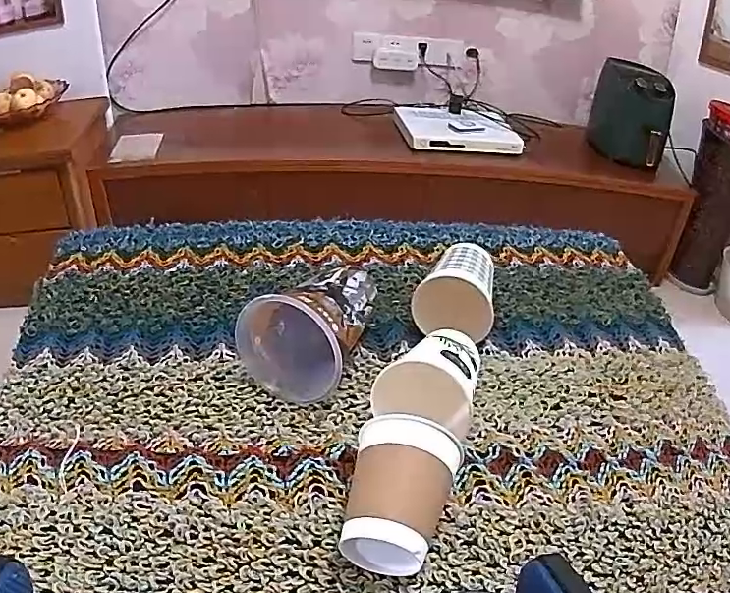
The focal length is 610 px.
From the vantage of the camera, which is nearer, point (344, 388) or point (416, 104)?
point (344, 388)

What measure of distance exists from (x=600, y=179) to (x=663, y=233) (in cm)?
33.7

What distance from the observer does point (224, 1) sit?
1.555 metres

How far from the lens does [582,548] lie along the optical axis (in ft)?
1.229

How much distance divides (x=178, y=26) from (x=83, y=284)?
4.302 ft

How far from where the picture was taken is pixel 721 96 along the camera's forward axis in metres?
1.750

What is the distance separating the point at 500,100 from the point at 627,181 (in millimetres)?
482

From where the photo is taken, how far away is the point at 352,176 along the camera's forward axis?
1.502 metres

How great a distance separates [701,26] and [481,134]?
3.062ft

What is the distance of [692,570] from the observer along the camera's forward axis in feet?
1.193

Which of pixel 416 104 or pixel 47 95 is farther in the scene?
pixel 416 104

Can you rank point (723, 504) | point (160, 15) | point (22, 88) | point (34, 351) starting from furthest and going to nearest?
1. point (160, 15)
2. point (22, 88)
3. point (34, 351)
4. point (723, 504)

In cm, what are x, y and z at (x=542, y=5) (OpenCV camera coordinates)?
(56.8, -90.2, 166.0)

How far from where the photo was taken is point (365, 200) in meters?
1.551

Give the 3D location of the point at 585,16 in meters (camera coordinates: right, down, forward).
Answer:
(0.716, -0.896, 1.685)

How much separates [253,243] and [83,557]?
37.5 centimetres

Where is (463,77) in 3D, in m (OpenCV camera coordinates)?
(0.319, -0.683, 1.786)

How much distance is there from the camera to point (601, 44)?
1.745 metres

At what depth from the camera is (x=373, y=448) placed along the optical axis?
0.359 meters

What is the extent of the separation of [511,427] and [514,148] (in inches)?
49.82

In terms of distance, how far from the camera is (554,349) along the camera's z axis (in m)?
0.539

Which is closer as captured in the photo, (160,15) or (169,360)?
(169,360)

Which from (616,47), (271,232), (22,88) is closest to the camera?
(271,232)
